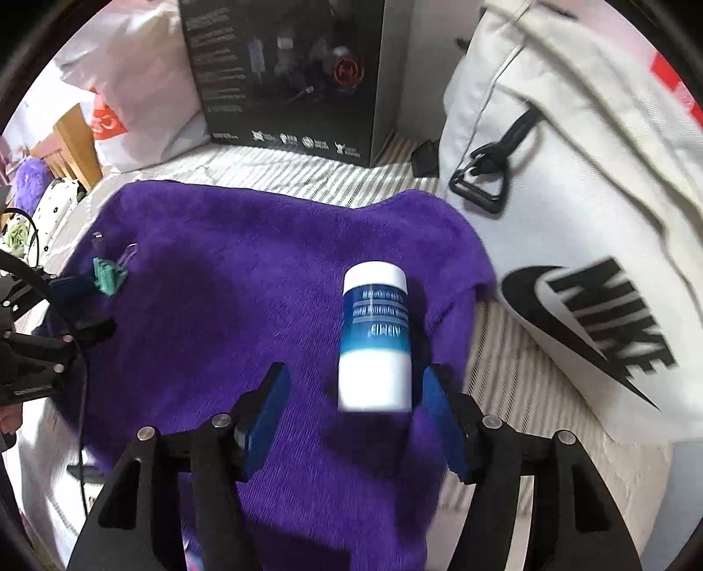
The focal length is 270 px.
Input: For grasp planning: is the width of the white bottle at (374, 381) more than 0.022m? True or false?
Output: True
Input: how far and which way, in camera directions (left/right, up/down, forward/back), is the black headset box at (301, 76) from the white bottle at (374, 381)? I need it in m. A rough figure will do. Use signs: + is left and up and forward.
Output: (0.05, 0.22, 0.05)
